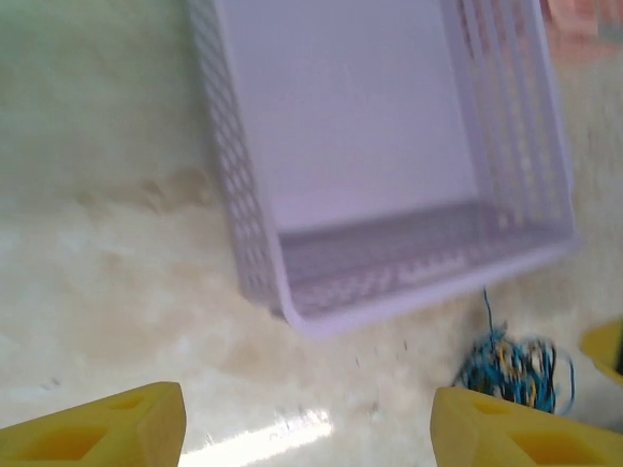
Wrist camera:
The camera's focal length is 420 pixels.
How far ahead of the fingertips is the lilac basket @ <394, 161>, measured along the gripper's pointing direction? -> 10.7 inches
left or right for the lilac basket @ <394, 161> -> right
